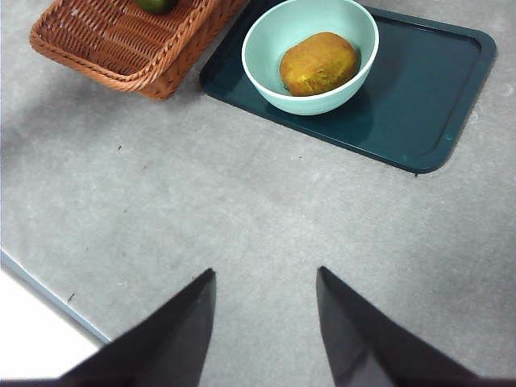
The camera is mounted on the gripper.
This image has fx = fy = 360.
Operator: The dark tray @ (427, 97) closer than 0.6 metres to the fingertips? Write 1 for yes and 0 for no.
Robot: 1
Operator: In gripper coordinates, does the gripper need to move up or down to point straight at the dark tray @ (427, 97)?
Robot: up
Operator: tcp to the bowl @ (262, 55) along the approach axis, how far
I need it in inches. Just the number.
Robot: 10.8
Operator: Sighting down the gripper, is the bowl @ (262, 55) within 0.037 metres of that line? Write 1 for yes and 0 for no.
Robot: 0
